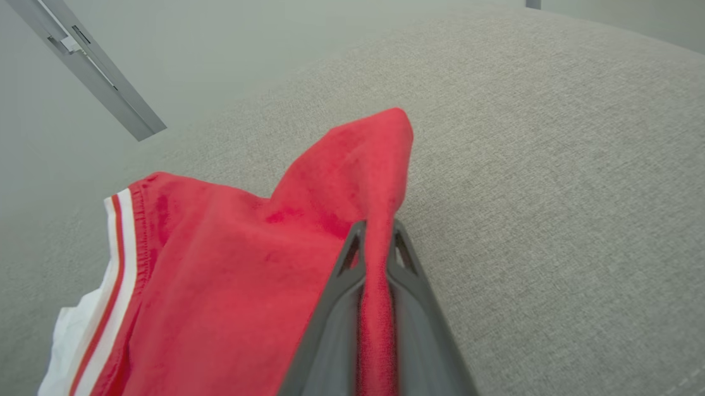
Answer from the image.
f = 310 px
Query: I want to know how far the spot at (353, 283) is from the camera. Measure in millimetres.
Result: Roughly 76 millimetres.
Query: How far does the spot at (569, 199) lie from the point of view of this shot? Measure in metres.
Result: About 0.163 metres from the camera.
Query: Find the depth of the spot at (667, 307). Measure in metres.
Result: It's about 0.119 metres away.
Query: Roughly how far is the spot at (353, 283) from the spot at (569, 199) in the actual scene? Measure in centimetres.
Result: It comes to 14.8 centimetres.
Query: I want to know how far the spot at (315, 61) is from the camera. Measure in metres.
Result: Close to 0.415 metres.
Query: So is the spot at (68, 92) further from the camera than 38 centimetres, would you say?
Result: yes
